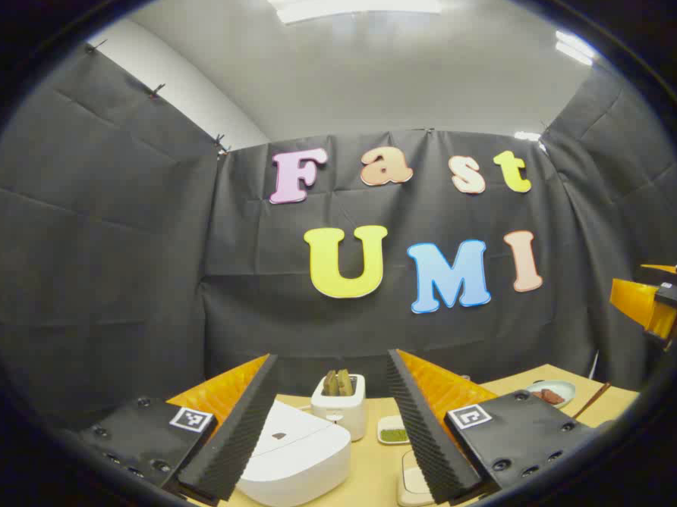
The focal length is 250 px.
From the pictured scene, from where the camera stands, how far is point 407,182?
107.3 centimetres

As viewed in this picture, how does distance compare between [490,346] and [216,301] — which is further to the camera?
[216,301]

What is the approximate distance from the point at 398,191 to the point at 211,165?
111.6cm

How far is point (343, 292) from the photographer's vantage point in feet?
3.21

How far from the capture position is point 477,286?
35.56 inches

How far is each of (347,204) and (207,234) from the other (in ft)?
2.54

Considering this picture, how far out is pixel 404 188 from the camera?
3.500ft

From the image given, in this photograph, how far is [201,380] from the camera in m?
0.90

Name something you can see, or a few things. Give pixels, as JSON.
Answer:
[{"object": "white rice cooker", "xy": [294, 459]}]

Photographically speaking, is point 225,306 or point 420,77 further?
point 420,77

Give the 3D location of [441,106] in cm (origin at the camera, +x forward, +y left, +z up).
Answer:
(207.4, -117.2, 187.4)

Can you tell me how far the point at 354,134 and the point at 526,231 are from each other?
1097mm

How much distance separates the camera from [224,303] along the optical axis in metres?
1.04

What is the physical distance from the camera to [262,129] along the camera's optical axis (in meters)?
2.90

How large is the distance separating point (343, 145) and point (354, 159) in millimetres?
145

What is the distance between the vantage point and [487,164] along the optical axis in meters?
1.03

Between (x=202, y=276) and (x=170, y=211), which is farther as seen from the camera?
(x=202, y=276)

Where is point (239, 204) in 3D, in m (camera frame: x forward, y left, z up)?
(1.220, 0.540, 0.300)
